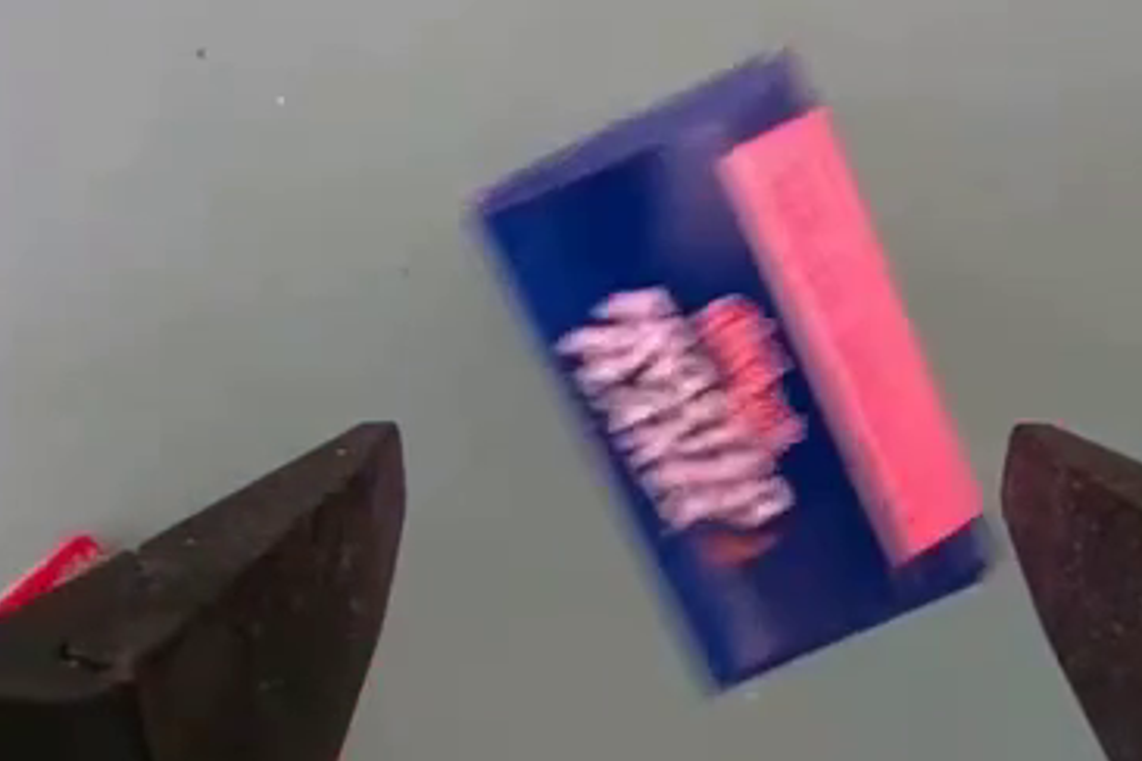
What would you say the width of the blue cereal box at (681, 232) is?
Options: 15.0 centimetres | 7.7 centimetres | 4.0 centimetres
4.0 centimetres
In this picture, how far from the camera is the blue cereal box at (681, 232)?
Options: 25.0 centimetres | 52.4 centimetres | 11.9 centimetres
11.9 centimetres
